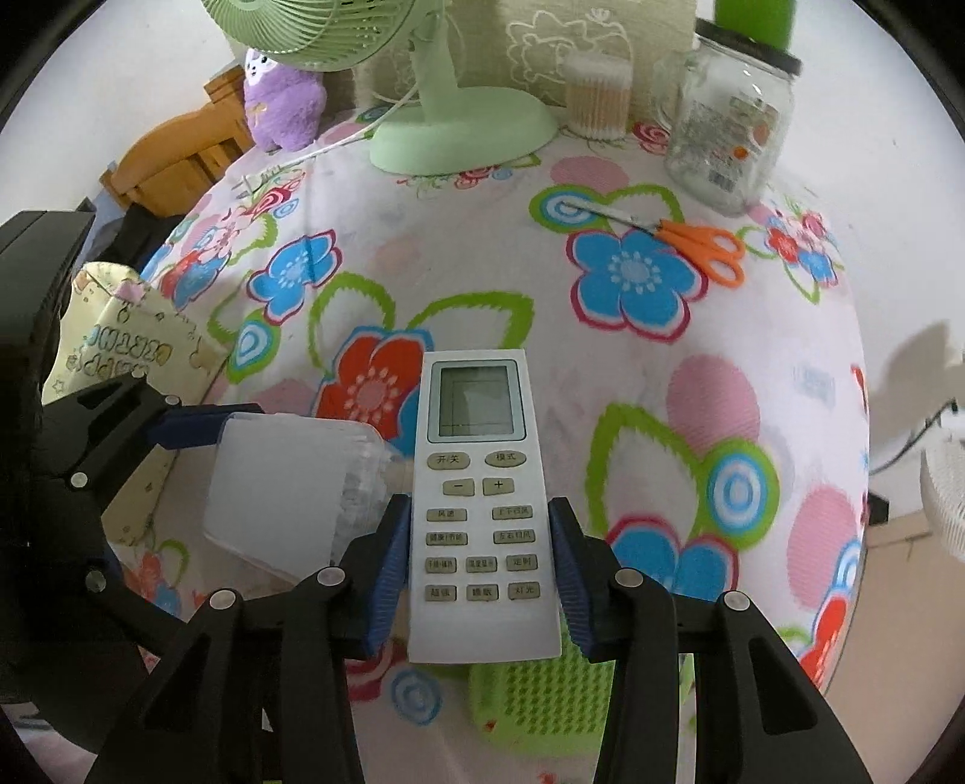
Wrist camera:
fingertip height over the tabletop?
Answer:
The drop is 2.0 cm.
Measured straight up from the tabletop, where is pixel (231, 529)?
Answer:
It's 4.6 cm up.
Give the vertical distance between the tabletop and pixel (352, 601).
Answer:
It's 7.5 cm up.
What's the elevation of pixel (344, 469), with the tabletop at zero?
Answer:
It's 5.2 cm up.
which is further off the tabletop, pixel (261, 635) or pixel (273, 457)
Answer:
Pixel (261, 635) is higher.
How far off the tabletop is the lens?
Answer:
The camera is at 15.3 cm.
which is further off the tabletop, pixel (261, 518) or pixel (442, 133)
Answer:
Pixel (261, 518) is higher.
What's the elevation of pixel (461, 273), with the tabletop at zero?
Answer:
Its height is 0.0 cm.
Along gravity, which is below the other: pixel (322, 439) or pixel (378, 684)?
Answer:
Pixel (378, 684) is lower.
